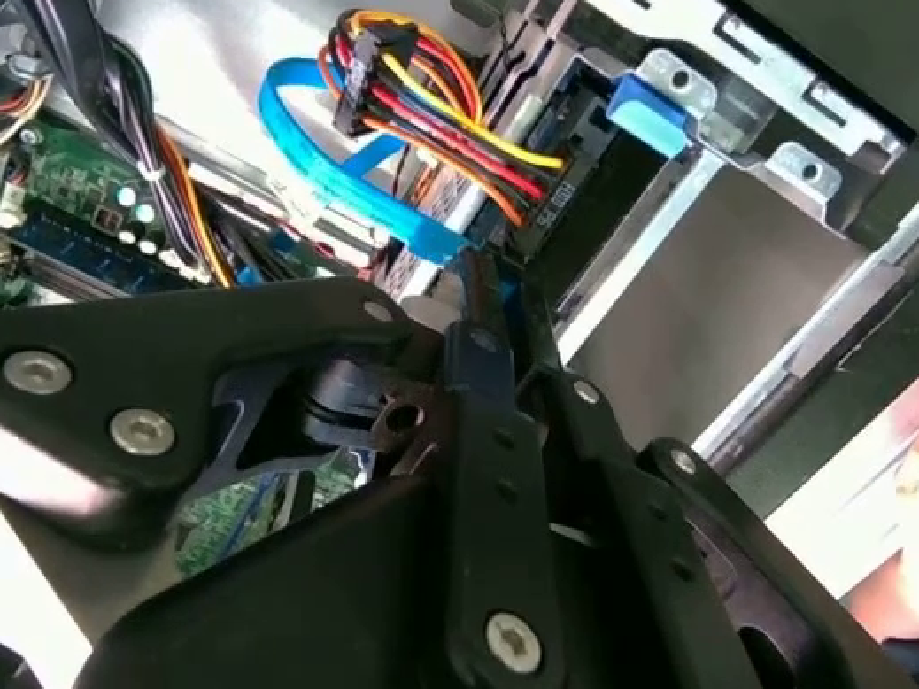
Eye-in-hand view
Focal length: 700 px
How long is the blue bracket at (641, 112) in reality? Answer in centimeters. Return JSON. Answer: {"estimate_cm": 1.8}
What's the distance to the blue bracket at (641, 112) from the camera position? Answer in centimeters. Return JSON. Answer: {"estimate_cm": 13.9}
